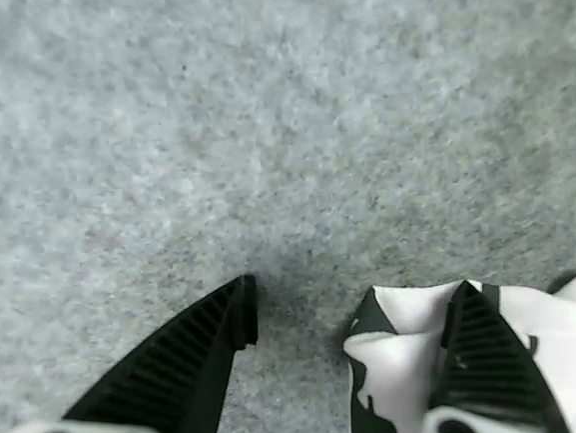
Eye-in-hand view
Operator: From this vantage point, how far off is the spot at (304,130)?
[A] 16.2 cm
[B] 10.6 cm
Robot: B
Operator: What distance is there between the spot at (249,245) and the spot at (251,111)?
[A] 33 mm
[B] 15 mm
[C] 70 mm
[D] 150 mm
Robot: A
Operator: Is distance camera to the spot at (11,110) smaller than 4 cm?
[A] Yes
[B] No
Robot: B
